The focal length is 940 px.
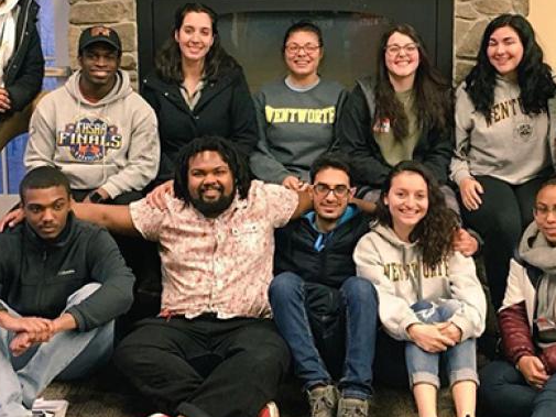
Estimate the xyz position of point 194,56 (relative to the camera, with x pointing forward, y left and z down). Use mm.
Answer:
(3275, 291, -528)

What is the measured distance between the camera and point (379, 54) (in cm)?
328

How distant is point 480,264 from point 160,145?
1.22 meters

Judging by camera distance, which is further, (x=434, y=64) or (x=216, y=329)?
(x=434, y=64)

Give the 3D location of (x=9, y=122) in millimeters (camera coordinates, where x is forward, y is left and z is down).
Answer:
(3533, 1003, -321)

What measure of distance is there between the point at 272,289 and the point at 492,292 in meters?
0.88

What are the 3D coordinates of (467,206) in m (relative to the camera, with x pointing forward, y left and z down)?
(3.13, -0.63, -0.01)

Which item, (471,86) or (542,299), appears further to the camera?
(471,86)

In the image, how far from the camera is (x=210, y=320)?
2777 mm

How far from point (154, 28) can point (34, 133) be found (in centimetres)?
70

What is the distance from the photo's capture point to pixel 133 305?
3.07 metres

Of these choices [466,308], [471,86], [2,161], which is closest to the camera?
[466,308]

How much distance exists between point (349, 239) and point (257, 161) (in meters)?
0.58

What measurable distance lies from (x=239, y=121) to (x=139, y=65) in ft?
1.94

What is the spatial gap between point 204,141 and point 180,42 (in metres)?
0.61

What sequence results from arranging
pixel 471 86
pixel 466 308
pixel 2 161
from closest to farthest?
pixel 466 308 < pixel 471 86 < pixel 2 161

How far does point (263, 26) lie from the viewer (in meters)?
3.81

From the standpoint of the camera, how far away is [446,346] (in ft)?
8.45

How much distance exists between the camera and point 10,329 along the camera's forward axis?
8.07 ft

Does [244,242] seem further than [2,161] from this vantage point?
No

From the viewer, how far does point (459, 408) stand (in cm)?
252

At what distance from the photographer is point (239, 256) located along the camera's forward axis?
9.16 feet

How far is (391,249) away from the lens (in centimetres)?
276
